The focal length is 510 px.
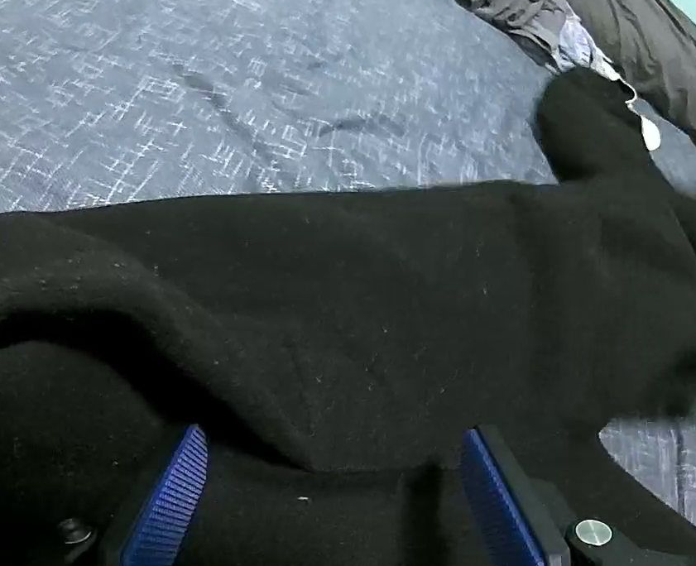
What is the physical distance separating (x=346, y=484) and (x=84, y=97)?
19.4 centimetres

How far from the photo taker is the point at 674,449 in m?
0.246

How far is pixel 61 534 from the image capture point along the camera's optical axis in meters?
0.062

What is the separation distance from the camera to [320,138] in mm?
252

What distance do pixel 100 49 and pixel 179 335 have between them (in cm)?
20.1

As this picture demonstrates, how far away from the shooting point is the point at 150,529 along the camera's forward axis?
0.071 metres

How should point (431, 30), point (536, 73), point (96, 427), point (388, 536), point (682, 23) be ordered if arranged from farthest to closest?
point (682, 23) > point (536, 73) > point (431, 30) > point (388, 536) > point (96, 427)

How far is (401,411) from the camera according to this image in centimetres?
14.9

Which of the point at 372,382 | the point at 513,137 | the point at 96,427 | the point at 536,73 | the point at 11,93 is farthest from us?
the point at 536,73

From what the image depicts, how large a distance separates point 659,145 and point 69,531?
791 mm

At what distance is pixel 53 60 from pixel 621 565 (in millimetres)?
278

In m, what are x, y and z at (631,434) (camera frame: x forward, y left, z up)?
(0.234, -0.151, -0.079)

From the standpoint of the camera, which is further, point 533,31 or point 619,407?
point 533,31

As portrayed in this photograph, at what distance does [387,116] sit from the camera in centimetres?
29.5

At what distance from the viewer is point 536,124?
401mm

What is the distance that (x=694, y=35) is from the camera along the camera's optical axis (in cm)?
73.4

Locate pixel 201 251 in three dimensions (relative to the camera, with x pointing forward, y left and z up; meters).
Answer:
(0.141, 0.041, 0.009)

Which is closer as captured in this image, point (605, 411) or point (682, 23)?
point (605, 411)

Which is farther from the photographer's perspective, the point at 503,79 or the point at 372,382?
the point at 503,79

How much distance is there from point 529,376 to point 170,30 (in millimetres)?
261

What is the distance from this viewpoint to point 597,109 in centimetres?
37.9

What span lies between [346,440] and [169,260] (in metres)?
0.069

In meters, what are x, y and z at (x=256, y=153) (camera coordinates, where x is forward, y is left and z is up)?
(0.223, 0.041, 0.058)
